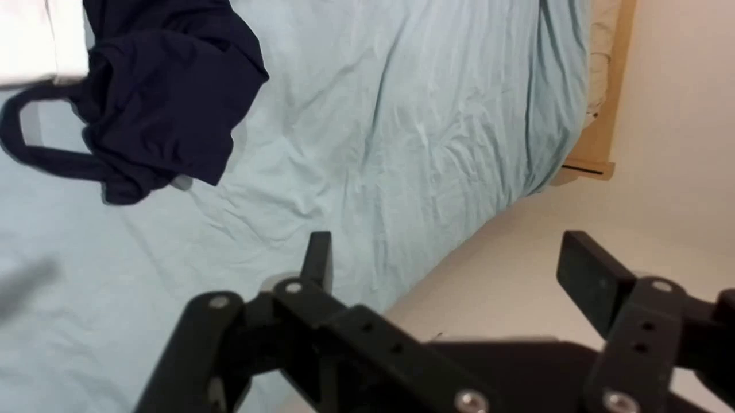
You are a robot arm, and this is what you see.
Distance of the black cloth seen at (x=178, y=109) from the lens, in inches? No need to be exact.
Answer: 21 inches
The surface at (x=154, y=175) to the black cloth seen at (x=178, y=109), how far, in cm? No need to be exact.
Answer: 9 centimetres
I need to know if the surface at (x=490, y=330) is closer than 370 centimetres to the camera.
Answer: Yep
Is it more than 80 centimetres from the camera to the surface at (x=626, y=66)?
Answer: Yep
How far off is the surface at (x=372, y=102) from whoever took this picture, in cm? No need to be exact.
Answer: 82 centimetres
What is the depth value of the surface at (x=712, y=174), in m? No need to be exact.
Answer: 1.37 metres
